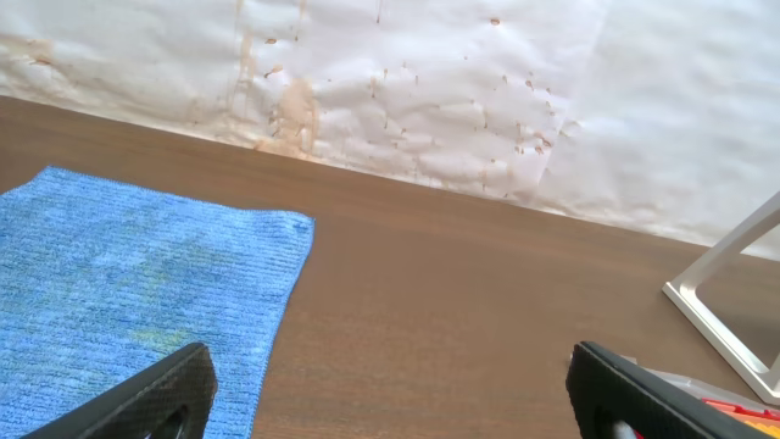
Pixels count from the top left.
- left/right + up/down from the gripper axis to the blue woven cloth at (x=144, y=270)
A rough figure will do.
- 22 centimeters left; 11 centimeters down
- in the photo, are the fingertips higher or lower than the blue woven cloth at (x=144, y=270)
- lower
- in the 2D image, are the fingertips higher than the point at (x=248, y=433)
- yes
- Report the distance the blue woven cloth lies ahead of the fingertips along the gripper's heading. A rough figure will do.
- about 20 centimeters
